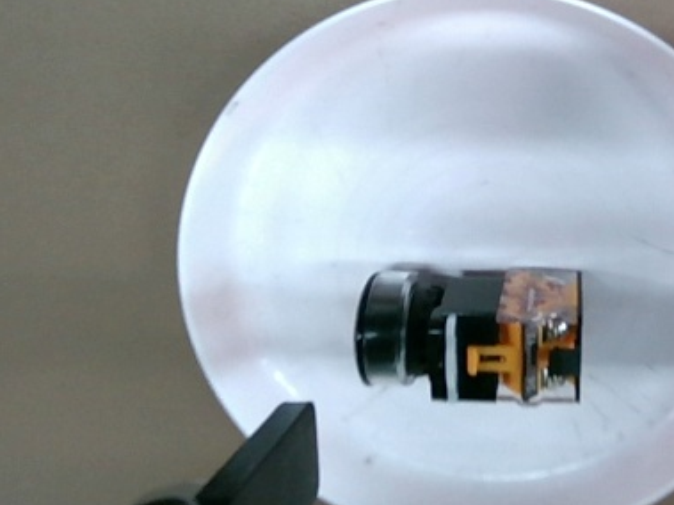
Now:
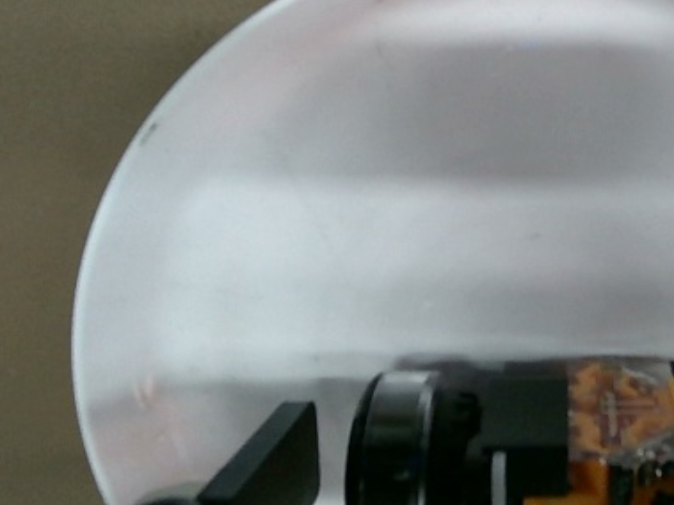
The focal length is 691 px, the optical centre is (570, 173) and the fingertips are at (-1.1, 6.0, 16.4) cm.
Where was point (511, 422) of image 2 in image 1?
[461, 299]
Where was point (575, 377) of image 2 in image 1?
[509, 279]
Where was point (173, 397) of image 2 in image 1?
[239, 287]
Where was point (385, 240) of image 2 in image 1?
[382, 183]
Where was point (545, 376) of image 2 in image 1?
[489, 277]
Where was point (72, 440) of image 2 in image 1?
[176, 313]
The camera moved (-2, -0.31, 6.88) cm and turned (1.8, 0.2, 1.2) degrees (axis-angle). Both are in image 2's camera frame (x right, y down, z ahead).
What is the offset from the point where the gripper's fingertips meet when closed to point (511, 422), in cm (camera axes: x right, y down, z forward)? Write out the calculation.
Same point in image 1: (461, 299)
Lens distortion: small
Without the rotation = (461, 299) rotated by (-1.8, -0.2, -1.2) degrees = (461, 324)
Disparity in y = 324 - 422 = -98 px
Pixels from centre = 324 - 173 = 151 px
Depth = (focal length * move down - pixels from centre * move ahead) / disparity = (691 * (-0.31) - 151 * 6.88) / (-98) = (-214.21 - 1038.88) / (-98) = -1253.09 / (-98) = 12.8 cm
Right of the camera = (x - centre x) * depth / focal length = (511 - 570) * 12.8 / 691 = -1.1 cm
Down from the camera = (y - centre y) * depth / focal length = (422 - 173) * 12.8 / 691 = 4.6 cm
From the fingertips = (right, down, depth) - fingertips = (-1.1, 4.6, 12.8) - (-1.1, 6.0, 16.4) = (0.0, -1.4, -3.6) cm
Between the fingers? maybe
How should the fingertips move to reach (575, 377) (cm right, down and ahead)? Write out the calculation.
Same point in image 1: (509, 279)
Lens distortion: small
Without the rotation = (509, 279) rotated by (-1.8, -0.2, -1.2) degrees = (509, 303)
Disparity in y = 303 - 377 = -74 px
Pixels from centre = 303 - 173 = 130 px
Depth = (focal length * move down - pixels from centre * move ahead) / disparity = (691 * (-0.31) - 130 * 6.88) / (-74) = (-214.21 - 894.4) / (-74) = -1108.61 / (-74) = 15.0 cm
Right of the camera = (x - centre x) * depth / focal length = (575 - 570) * 15.0 / 691 = 0.1 cm
Down from the camera = (y - centre y) * depth / focal length = (377 - 173) * 15.0 / 691 = 4.4 cm
From the fingertips = (right, down, depth) - fingertips = (0.1, 4.4, 15.0) - (-1.1, 6.0, 16.4) = (1.2, -1.6, -1.4) cm
Between the fingers? maybe
